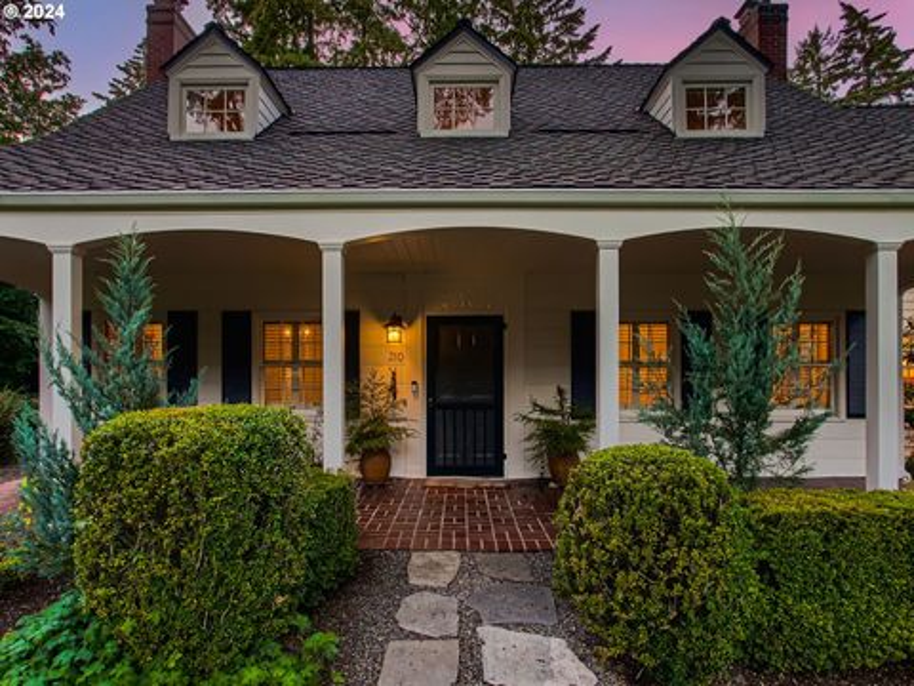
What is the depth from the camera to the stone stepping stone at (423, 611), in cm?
276.4
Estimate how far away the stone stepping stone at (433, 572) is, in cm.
326.2
